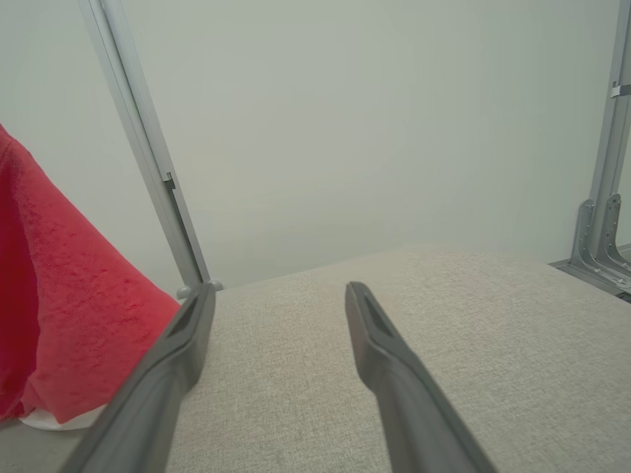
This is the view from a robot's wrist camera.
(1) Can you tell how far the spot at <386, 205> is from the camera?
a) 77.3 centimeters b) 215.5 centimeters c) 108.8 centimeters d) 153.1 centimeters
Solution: a
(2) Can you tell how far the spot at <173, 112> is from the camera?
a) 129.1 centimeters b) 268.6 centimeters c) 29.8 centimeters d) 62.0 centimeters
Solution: d
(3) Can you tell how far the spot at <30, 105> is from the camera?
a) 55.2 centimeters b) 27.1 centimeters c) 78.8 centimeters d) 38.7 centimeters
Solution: a
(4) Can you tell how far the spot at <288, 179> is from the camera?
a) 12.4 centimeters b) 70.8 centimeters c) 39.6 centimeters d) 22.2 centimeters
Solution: b
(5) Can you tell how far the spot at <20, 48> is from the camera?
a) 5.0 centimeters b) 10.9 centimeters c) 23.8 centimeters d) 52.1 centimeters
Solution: d
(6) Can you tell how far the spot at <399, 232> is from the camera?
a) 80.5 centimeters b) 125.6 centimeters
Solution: a
